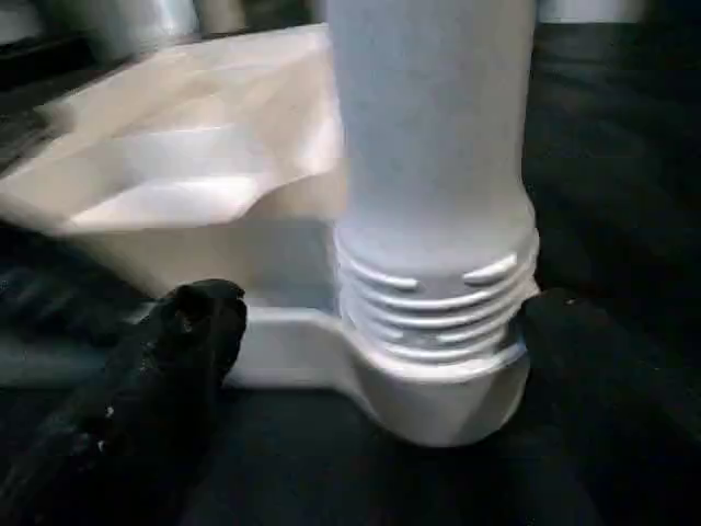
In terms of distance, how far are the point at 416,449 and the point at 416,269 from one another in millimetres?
51

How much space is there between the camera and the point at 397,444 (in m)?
0.12

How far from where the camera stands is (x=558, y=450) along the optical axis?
0.10 metres

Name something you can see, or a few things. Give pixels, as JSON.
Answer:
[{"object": "socket", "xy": [439, 384]}]

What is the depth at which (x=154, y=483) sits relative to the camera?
0.206 ft

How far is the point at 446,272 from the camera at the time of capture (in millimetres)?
93

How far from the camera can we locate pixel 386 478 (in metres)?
0.11

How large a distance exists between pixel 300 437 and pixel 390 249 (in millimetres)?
62

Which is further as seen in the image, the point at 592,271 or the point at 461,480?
the point at 592,271

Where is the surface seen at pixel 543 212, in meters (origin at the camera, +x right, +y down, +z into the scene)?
(0.088, -0.025, 0.193)

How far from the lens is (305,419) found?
0.12 m

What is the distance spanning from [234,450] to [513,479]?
0.241 feet

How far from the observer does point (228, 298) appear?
8.7 cm

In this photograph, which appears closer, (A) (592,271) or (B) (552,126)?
(A) (592,271)

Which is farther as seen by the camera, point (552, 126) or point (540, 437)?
point (552, 126)

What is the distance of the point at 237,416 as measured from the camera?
13.0 cm

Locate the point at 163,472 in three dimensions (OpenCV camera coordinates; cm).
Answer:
(-2.8, 3.1, 6.5)
